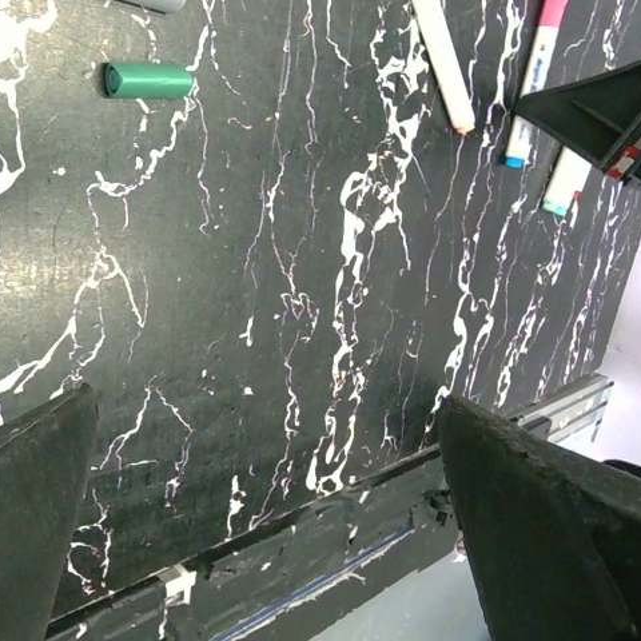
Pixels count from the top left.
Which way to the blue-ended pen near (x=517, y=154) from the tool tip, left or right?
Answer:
right
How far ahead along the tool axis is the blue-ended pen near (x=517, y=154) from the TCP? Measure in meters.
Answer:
approximately 0.283 meters
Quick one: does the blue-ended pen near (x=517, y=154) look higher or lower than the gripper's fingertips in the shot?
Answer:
higher
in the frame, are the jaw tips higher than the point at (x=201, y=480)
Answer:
yes
